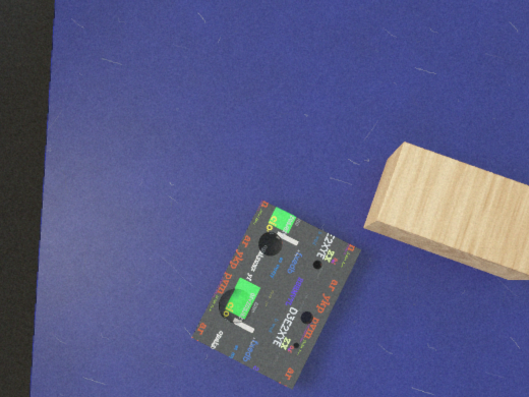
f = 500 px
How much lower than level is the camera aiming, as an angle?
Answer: About 81°
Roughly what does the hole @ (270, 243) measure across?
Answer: About 2.4 cm
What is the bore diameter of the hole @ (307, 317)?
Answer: About 1.3 cm
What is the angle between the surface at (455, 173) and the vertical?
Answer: About 90°
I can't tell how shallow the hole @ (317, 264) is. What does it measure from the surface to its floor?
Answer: About 1.8 cm
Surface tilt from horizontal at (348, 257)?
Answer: About 0°
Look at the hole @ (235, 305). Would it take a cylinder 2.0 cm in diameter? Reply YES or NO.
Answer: YES
